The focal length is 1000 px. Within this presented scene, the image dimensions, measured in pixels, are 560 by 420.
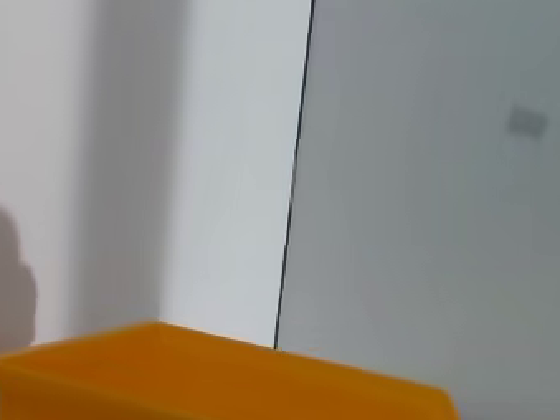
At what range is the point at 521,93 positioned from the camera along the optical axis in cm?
81.2

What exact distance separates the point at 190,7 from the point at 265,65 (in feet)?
0.392

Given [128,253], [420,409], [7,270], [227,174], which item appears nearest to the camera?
[420,409]

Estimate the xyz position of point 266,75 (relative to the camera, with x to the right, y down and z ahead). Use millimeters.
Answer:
(-11, -110, 821)

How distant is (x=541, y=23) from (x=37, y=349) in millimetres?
497

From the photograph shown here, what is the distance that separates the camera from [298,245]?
2.930 feet

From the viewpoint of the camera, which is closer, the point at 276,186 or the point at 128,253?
the point at 128,253

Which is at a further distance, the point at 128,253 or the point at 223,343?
the point at 128,253

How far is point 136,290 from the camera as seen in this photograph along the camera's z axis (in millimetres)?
702

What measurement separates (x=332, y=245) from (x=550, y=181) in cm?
19.1

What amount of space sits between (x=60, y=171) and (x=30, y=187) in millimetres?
28

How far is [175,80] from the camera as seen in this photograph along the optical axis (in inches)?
27.85

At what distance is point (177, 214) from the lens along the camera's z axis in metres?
0.735

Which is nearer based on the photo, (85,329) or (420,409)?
(420,409)

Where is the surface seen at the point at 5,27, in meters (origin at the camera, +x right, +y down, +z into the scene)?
(-0.151, -0.101, 0.552)

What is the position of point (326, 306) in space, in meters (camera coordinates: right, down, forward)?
(0.041, 0.085, 0.887)

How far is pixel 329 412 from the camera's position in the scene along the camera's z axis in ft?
1.716

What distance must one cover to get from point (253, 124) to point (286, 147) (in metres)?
0.063

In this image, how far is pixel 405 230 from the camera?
33.65 inches

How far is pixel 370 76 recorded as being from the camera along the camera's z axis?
0.858 meters

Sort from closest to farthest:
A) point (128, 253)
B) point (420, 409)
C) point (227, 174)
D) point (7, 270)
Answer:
point (420, 409), point (7, 270), point (128, 253), point (227, 174)

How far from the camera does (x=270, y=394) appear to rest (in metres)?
0.539

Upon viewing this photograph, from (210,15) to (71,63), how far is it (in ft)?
0.522
